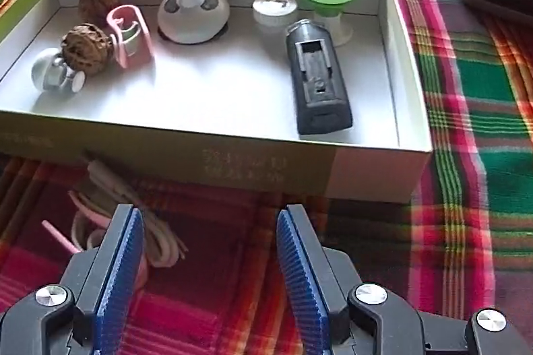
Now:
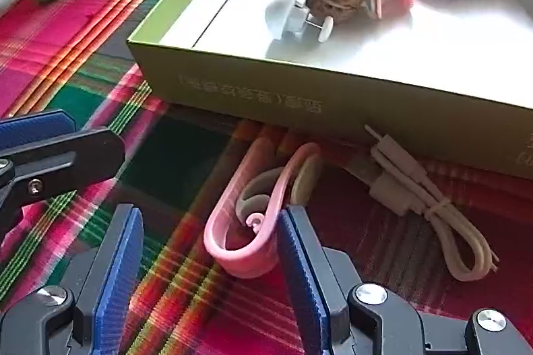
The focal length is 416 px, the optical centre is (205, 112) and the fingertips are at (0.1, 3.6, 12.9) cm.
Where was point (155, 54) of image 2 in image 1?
out of view
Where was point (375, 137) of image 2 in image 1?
[86, 163]
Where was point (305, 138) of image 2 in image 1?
[51, 168]
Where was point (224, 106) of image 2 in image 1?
out of view
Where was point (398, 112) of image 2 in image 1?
[108, 144]
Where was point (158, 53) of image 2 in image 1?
out of view
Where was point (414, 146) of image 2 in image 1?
[127, 168]
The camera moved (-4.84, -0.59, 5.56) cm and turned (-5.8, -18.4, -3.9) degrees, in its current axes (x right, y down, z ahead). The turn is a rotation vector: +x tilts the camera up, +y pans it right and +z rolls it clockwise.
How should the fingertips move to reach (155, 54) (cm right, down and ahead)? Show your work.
Match in image 1: out of view, so can't triangulate
Depth by eye: about 16.2 cm
Right of the camera = (x - centre x) * depth / focal length = (155 - 205) * 16.2 / 416 = -1.9 cm
Down from the camera = (y - centre y) * depth / focal length = (54 - 112) * 16.2 / 416 = -2.3 cm
From the fingertips = (right, down, depth) - fingertips = (-1.9, -2.3, 16.2) - (0.1, 3.6, 12.9) = (-2.0, -5.9, 3.3) cm
Between the fingers? no
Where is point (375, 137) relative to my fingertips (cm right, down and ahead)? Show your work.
Match in image 1: (86, 163)
Lens distortion: too large to triangulate
Depth by eye: about 12.4 cm
Right of the camera: about 5.4 cm
Down from the camera: about 0.8 cm
From the fingertips = (right, down, depth) - fingertips = (5.4, 0.8, 12.4) - (0.1, 3.6, 12.9) = (5.3, -2.8, -0.5) cm
Between the fingers? no
